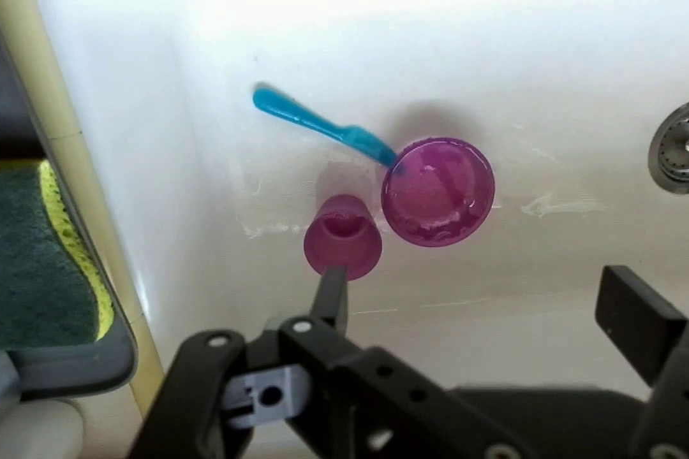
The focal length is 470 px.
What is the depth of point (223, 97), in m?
0.465
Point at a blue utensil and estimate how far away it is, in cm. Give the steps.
Position in the image: (309, 121)
Endpoints: (252, 91), (393, 158)
Size in pixels = √((393 − 252)² + (158 − 91)²) = 156 px
True size ≈ 15.8 cm
Depth = focal length × true size / size in pixels = 470 × 15.8 / 156 = 47.6 cm
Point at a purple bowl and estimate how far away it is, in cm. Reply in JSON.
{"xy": [439, 191], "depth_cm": 52.0}
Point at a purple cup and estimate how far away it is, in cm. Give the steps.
Position in the image: (342, 240)
Endpoints: (314, 218), (376, 263)
Size in pixels = √((376 − 314)² + (263 − 218)²) = 77 px
True size ≈ 8.0 cm
Depth = focal length × true size / size in pixels = 470 × 8.0 / 77 = 48.8 cm
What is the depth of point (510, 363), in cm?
53.1
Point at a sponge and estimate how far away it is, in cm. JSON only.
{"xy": [28, 255], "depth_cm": 26.9}
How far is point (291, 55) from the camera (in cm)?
45.8
